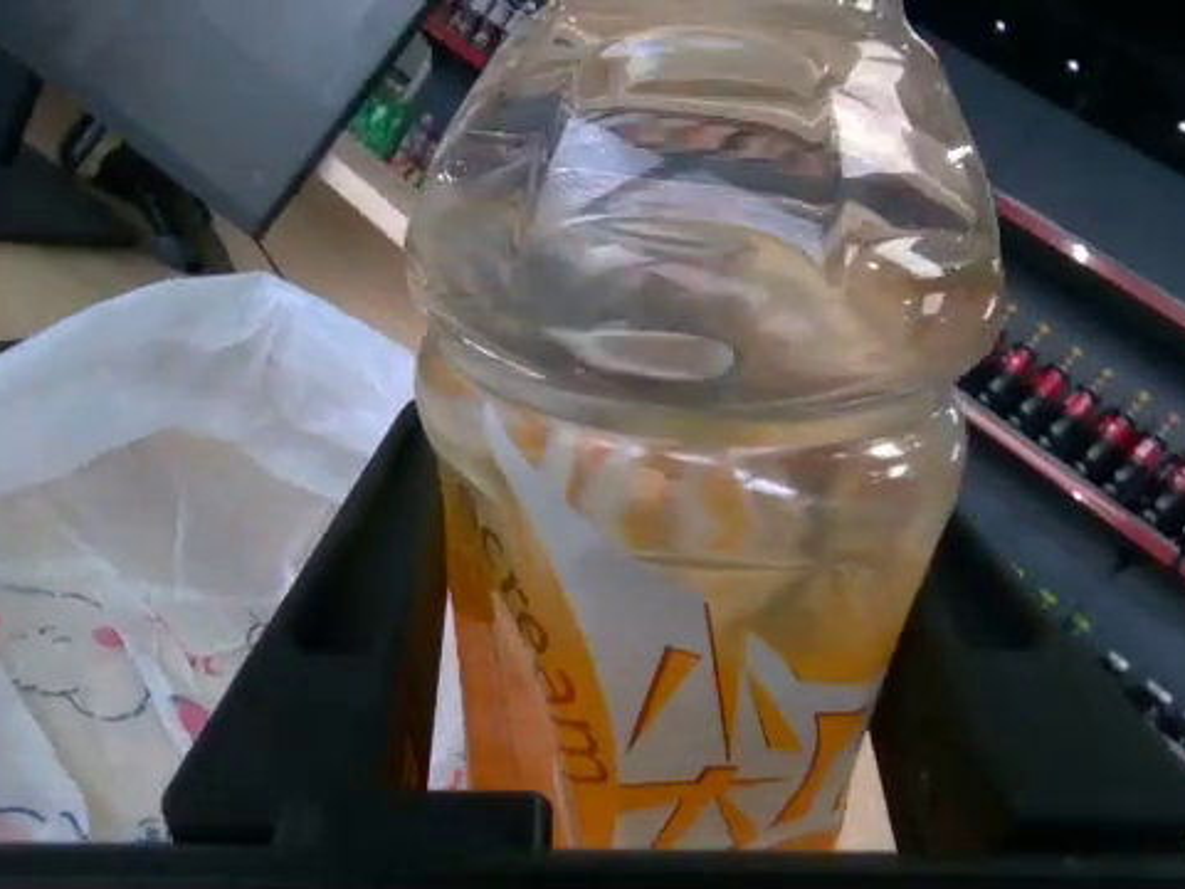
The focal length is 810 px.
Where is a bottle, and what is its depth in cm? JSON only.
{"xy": [1119, 421], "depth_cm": 159.8}
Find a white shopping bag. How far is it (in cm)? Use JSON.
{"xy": [72, 495], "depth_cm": 38.7}
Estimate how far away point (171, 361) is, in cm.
40.7
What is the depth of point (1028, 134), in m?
2.278
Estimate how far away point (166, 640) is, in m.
0.363
